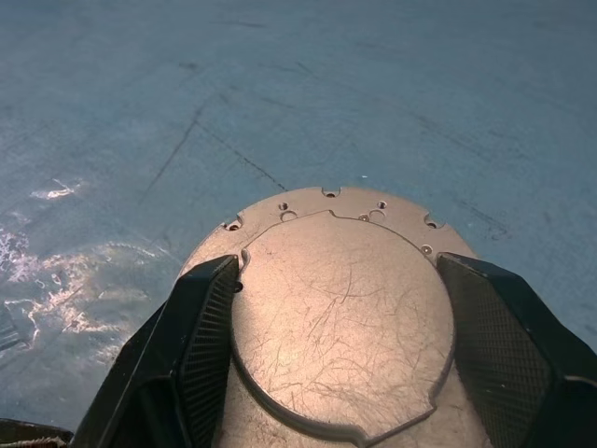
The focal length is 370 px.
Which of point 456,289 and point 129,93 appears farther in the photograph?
point 129,93

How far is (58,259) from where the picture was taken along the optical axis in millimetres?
155

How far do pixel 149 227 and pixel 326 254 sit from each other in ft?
0.319

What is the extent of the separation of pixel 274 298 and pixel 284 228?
0.023 metres

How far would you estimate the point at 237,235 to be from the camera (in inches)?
4.56

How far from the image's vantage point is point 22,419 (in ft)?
0.385

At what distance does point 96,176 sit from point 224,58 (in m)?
0.125

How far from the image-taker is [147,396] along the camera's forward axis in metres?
0.059

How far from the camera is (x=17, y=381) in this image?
0.408 ft

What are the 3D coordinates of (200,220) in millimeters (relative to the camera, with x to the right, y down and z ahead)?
(-42, -2, 167)

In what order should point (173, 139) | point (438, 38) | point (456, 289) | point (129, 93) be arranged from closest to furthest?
point (456, 289), point (173, 139), point (129, 93), point (438, 38)

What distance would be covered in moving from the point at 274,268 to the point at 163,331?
0.039 meters

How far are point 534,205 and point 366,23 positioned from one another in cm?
19.6

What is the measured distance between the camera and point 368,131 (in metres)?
0.206

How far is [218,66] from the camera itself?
24.7 cm

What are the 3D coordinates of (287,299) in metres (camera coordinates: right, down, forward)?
(-0.002, 0.019, 0.093)

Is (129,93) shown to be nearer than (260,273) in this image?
No

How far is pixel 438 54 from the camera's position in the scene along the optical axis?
0.843 feet

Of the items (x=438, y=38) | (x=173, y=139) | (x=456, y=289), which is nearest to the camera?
(x=456, y=289)

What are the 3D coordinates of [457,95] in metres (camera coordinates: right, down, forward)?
(0.101, -0.080, 0.227)

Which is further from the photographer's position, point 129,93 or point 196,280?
point 129,93

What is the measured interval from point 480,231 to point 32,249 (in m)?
0.196

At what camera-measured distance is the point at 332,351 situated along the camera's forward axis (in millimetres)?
83
